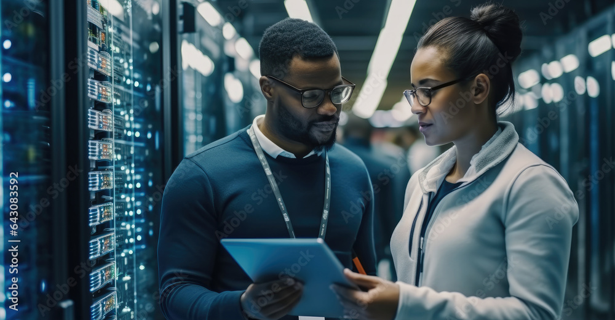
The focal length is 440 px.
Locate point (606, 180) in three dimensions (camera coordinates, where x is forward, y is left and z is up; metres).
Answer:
(4.32, -2.95, -0.20)

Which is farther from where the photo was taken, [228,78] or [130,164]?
[228,78]

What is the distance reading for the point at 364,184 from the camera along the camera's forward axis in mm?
1786

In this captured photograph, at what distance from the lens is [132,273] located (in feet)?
6.67

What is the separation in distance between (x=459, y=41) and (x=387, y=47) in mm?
4497

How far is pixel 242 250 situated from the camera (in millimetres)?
1098

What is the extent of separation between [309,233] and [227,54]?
3.40 metres

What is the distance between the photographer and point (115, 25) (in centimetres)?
185

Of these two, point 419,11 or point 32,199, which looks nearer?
point 32,199

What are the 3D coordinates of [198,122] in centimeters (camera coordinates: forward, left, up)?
(344, 85, 29)

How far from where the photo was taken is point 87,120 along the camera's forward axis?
1486mm

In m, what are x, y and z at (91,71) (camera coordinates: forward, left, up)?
(1.57, 0.77, 0.32)

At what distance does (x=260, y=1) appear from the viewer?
4625 mm

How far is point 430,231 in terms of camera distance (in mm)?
1311

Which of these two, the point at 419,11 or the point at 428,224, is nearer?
the point at 428,224

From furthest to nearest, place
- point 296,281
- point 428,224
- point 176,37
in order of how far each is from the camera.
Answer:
point 176,37, point 428,224, point 296,281

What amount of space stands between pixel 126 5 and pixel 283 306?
160cm

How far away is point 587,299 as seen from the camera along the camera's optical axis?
4664 millimetres

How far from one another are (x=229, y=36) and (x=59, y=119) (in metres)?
3.53

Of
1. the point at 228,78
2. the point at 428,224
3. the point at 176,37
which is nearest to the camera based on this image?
the point at 428,224

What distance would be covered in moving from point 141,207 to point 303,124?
3.50ft

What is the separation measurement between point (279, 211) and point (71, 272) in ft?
2.34

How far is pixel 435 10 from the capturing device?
5.21 meters
